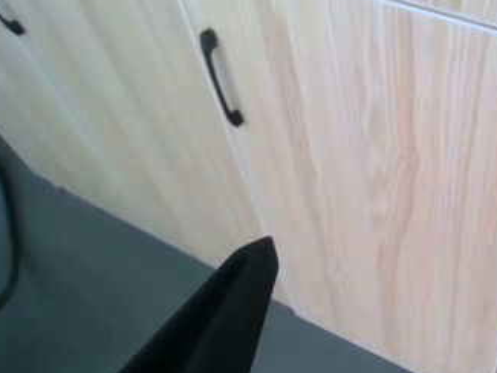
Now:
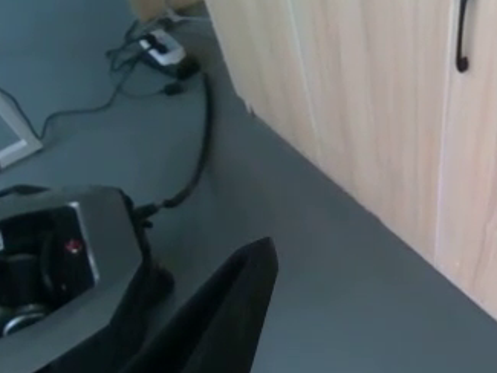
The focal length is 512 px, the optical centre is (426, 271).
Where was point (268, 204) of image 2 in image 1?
[103, 287]
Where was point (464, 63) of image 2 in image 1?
[236, 116]
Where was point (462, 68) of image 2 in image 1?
[236, 121]
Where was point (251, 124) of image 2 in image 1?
[67, 200]
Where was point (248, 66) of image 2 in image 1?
[31, 143]
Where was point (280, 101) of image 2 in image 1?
[80, 175]
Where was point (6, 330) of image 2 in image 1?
out of view
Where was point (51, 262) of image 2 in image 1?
out of view
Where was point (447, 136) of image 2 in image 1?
[253, 190]
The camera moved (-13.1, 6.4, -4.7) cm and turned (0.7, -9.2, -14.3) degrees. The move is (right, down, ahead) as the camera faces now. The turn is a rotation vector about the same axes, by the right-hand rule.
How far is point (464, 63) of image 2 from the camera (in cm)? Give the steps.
Same point in image 1: (236, 116)
Lens distortion: small
Without the rotation = (236, 116) rotated by (-0.7, 9.2, 14.3) degrees = (365, 98)
Parallax in x = 365 − 464 = -99 px
Pixels from centre = 365 − 426 = -61 px
Depth = (focal length × move right − pixels from centre × move ahead) / parallax = (512 × (-13.1) − (-61) × (-4.7)) / (-99) = (-6707.2 − 286.7) / (-99) = -6993.9 / (-99) = 70.6 cm
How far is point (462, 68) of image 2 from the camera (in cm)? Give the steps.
Same point in image 1: (236, 121)
Lens distortion: small
Without the rotation = (236, 121) rotated by (-0.7, 9.2, 14.3) degrees = (364, 103)
Parallax in x = 364 − 462 = -98 px
Pixels from centre = 364 − 426 = -62 px
Depth = (focal length × move right − pixels from centre × move ahead) / parallax = (512 × (-13.1) − (-62) × (-4.7)) / (-98) = (-6707.2 − 291.4) / (-98) = -6998.6 / (-98) = 71.4 cm
